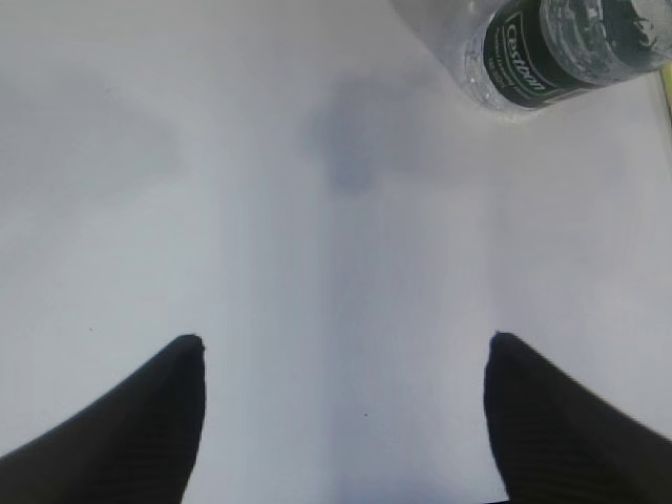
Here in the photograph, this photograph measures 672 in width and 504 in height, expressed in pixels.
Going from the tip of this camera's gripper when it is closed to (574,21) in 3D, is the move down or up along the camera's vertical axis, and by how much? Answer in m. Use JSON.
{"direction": "up", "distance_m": 0.117}

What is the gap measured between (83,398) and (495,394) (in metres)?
0.23

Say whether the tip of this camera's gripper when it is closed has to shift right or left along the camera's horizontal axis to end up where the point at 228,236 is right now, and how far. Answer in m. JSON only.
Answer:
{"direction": "left", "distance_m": 0.061}

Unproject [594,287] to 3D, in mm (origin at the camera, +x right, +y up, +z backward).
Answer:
(162, -33, -325)

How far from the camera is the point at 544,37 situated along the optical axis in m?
0.23

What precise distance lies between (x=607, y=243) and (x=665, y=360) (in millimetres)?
89

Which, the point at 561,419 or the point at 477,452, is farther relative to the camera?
the point at 477,452

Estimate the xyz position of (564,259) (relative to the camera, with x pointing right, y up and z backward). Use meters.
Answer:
(0.141, -0.015, -0.320)

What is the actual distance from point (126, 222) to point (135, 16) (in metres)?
0.11

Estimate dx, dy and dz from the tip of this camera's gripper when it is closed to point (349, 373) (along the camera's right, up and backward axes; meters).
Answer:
(0.005, -0.048, -0.177)

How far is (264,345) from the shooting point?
287 millimetres

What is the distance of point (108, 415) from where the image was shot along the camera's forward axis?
0.08 metres

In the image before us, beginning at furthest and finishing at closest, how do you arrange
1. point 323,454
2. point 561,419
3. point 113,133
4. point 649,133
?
point 649,133 > point 323,454 > point 113,133 > point 561,419

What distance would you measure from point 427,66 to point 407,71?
1.2cm

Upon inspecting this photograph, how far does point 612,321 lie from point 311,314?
0.631 ft

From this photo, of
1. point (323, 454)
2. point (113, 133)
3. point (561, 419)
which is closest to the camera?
point (561, 419)

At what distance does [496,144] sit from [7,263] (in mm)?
272

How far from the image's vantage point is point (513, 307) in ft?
1.03

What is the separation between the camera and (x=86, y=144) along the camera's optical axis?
265 mm

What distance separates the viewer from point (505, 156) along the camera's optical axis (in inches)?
12.19

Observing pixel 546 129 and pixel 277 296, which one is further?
pixel 546 129

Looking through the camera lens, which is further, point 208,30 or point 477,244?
point 477,244

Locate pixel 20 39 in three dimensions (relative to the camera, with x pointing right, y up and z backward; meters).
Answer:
(-0.156, 0.097, -0.257)

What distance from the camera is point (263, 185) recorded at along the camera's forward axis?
283 millimetres

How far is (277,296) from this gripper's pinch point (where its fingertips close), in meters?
0.17

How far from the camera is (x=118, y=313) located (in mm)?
272

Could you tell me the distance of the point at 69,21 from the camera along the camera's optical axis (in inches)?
10.28
